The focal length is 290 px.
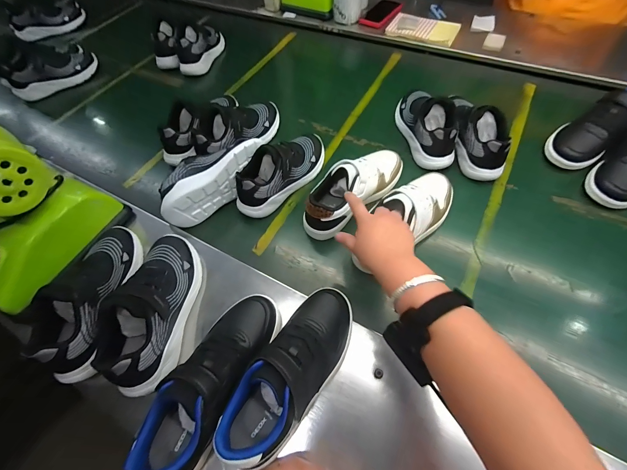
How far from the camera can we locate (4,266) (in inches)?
16.60

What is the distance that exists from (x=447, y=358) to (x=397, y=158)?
1.339ft

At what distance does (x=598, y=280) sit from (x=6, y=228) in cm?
116.2

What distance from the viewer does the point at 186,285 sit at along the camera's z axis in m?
0.436

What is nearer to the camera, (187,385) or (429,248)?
(187,385)

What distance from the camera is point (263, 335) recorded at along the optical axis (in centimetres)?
38.1

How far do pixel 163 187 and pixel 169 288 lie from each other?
0.217 metres

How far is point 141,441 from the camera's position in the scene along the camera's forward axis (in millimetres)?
302

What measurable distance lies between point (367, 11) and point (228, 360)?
1.056 meters

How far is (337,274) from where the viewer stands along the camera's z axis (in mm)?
499

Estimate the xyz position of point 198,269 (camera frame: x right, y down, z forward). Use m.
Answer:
(-0.186, 0.055, 0.465)

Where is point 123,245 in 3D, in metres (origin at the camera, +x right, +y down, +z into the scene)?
(-0.305, 0.017, 0.461)

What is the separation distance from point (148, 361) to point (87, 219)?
28.5 cm

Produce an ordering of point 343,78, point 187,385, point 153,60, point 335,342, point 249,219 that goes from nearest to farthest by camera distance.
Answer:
point 187,385 → point 335,342 → point 249,219 → point 153,60 → point 343,78

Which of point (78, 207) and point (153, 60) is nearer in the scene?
point (78, 207)

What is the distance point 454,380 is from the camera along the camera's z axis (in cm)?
23.3

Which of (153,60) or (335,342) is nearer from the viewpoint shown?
(335,342)

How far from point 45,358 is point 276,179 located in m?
0.396

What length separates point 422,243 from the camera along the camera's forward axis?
1.683ft

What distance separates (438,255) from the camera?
0.494 meters

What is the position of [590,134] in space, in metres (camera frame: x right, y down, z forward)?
(0.515, -0.187, 0.529)

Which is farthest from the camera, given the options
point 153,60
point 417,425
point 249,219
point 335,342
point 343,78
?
point 343,78

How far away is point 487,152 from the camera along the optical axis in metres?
0.522
